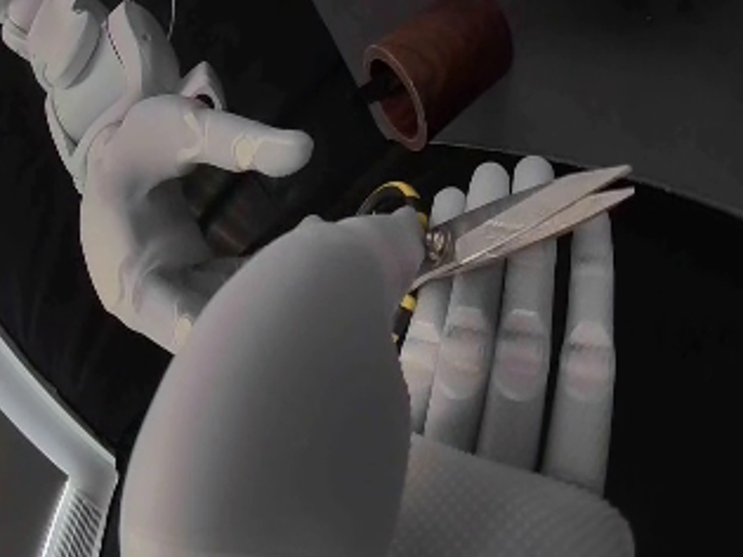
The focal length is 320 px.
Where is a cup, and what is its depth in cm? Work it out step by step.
Position in the image: (432, 64)
Edges: (403, 24), (470, 103)
Size in the image = sqrt((470 - 403)^2 + (103 - 24)^2) = 104 px
Physical size: about 7.0 cm
Depth = focal length * physical size / size in the image = 320 * 7.0 / 104 = 21.5 cm
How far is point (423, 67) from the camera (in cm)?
20.0
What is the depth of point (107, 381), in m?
0.99
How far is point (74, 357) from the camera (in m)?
0.91
